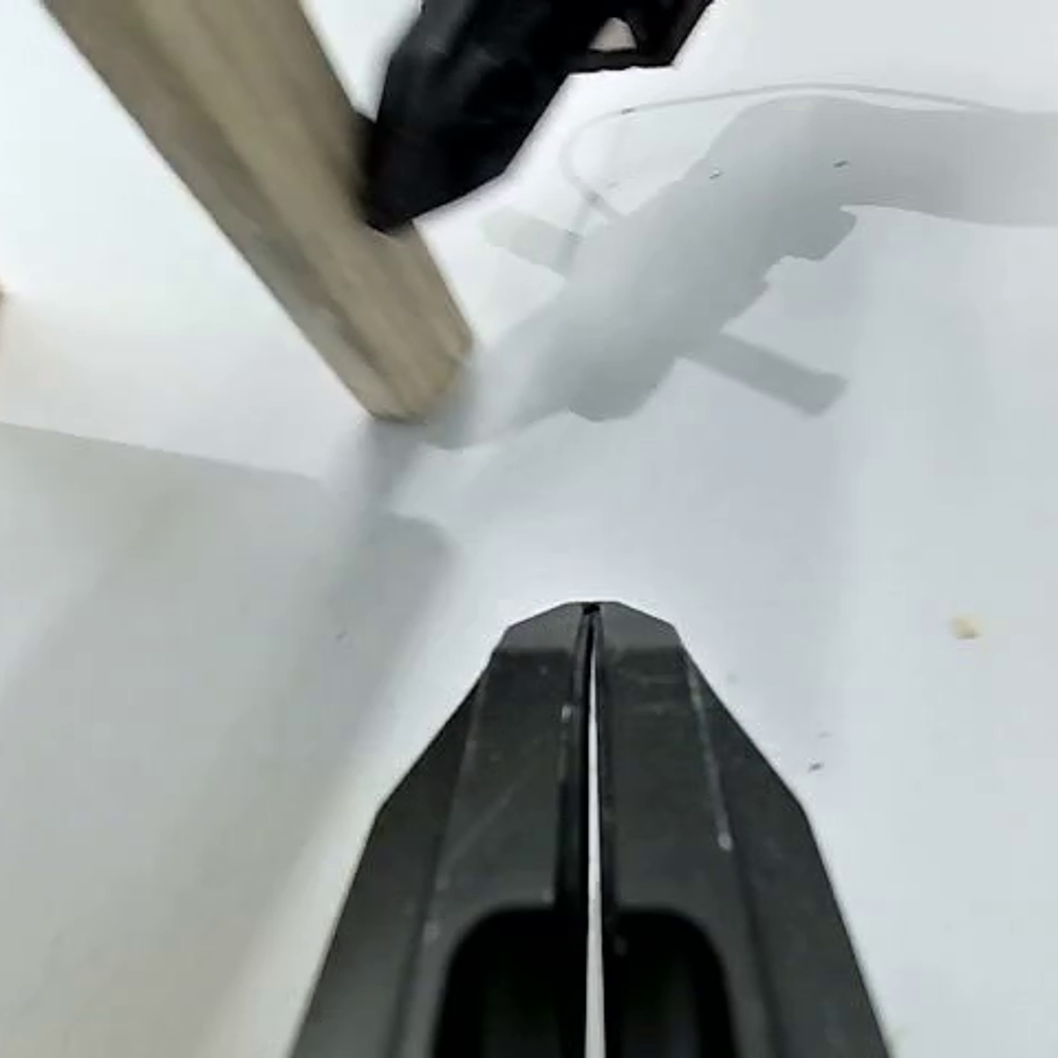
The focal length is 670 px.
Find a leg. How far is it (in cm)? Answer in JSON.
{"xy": [228, 82], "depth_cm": 11.2}
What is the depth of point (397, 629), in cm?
13.4
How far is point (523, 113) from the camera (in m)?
0.141
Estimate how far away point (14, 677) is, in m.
0.137
